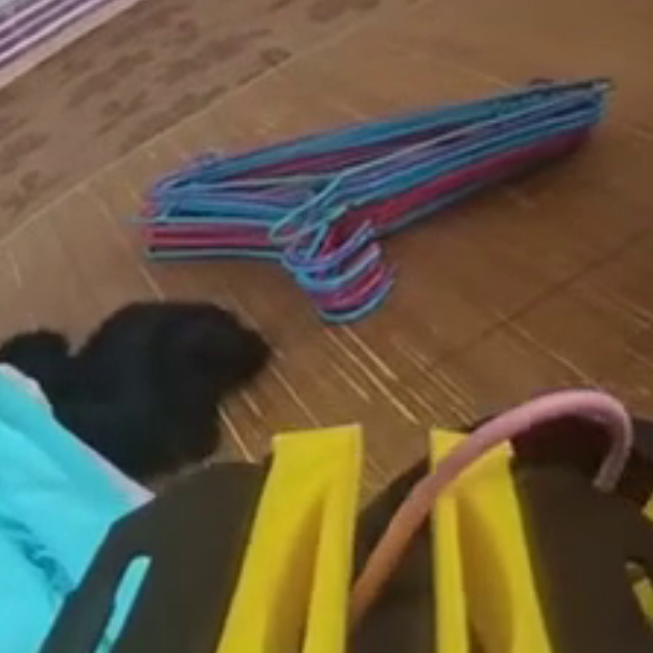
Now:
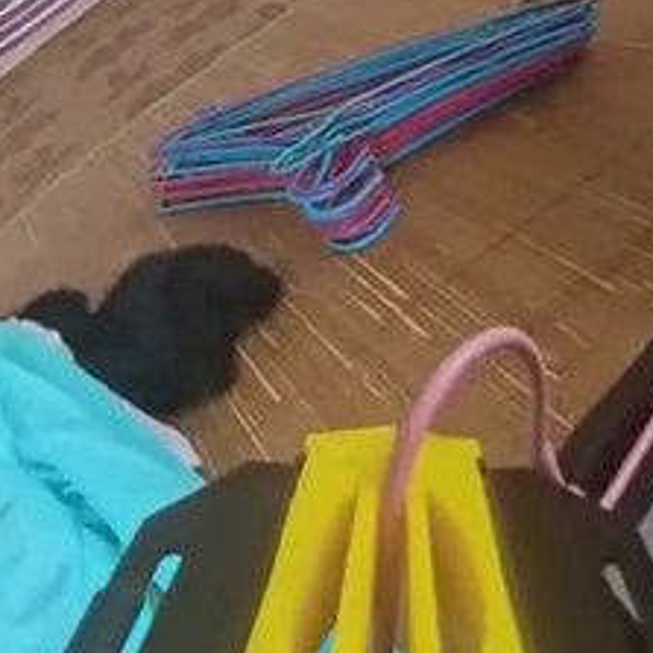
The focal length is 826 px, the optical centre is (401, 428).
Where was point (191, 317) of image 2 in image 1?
[175, 376]
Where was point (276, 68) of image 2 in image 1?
[275, 119]
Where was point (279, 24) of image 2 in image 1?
[280, 72]
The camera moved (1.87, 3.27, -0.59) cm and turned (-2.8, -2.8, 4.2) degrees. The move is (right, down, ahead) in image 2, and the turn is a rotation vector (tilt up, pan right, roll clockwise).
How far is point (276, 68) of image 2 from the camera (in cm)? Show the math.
Same point in image 1: (275, 119)
Lens distortion: too large to triangulate
Estimated depth ~ 109.1 cm
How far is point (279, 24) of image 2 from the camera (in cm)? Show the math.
Same point in image 1: (280, 72)
Lens distortion: too large to triangulate
Estimated depth ~ 120.7 cm
